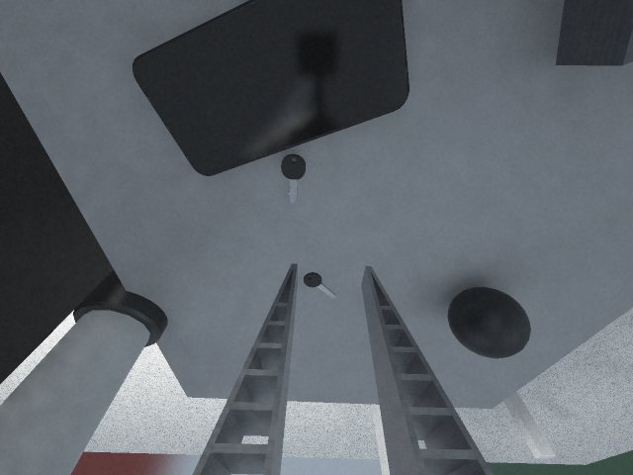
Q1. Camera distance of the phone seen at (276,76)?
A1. 0.139 m

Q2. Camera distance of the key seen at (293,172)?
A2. 0.177 m

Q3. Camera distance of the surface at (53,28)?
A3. 0.132 m

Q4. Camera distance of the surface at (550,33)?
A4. 0.133 m

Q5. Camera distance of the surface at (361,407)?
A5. 2.263 m

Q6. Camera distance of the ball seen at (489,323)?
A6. 0.209 m

